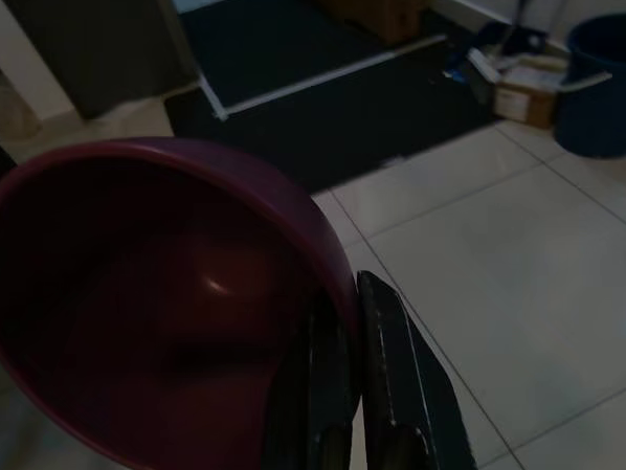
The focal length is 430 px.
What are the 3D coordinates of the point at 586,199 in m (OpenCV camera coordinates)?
(0.664, -0.086, 1.035)

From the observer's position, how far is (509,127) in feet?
4.126

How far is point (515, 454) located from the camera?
744 millimetres

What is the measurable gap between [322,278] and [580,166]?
49.59 inches

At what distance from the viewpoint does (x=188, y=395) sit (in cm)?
11.9

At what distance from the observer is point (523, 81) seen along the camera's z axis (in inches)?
49.16

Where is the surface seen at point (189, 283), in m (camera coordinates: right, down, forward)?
(-0.038, 0.015, 0.135)

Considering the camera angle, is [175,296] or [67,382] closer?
[67,382]

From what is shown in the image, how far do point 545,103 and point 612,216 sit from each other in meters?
0.402

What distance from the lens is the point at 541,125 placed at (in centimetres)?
125.8

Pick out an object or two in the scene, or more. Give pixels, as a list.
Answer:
- purple bowl [144, 299]

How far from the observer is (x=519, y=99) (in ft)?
4.142

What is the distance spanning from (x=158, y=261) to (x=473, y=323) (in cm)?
85.7

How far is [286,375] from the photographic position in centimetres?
7.2

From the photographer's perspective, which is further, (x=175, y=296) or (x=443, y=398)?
(x=175, y=296)

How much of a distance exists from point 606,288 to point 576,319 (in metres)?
0.102

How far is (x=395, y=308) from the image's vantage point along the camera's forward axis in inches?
3.28
